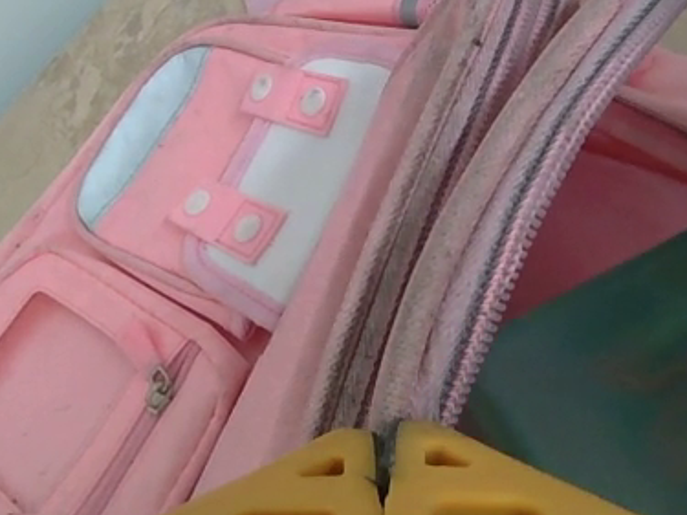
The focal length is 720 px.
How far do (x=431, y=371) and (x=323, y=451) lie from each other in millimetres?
20

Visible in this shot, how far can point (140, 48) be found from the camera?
47.8 cm

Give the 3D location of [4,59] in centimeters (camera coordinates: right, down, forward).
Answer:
(-25.6, -15.0, 53.7)

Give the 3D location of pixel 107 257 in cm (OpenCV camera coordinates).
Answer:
(-10.4, -0.1, 32.2)

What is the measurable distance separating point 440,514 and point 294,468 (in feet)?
0.058

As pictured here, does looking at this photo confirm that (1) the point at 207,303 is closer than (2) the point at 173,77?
Yes

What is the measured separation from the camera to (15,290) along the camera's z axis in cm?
33.1

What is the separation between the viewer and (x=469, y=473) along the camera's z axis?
78mm

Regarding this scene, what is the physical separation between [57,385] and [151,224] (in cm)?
7.6

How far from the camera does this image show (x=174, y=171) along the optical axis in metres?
0.327

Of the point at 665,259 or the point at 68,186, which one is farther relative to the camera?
the point at 68,186

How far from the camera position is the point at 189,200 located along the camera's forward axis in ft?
1.021

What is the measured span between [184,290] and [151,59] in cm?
23.7

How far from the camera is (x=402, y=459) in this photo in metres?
0.082

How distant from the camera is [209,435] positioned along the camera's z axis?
0.828 ft

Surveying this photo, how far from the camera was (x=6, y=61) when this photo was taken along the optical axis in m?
0.538

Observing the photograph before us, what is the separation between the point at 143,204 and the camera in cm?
32.7

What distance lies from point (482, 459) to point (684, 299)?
3.21 inches

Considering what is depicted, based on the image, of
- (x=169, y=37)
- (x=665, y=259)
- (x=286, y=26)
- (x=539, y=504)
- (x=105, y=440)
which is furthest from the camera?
(x=169, y=37)

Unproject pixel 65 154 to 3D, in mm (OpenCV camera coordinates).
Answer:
(-177, -66, 456)

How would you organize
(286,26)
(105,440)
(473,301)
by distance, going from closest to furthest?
(473,301), (105,440), (286,26)

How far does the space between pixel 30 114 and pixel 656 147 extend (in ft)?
1.337

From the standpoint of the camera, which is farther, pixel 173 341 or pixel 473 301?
pixel 173 341
